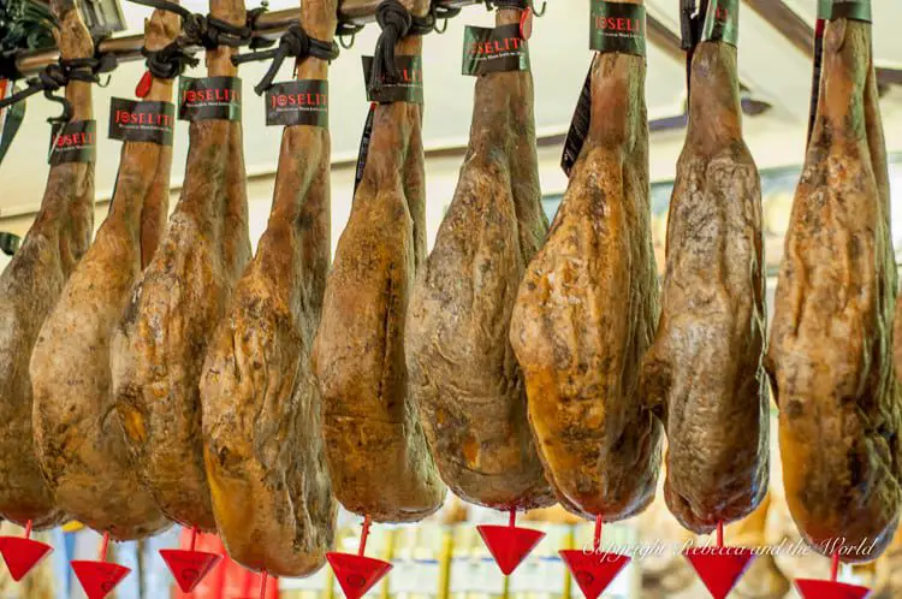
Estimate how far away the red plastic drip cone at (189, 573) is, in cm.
206.2
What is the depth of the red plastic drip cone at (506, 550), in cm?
183.6
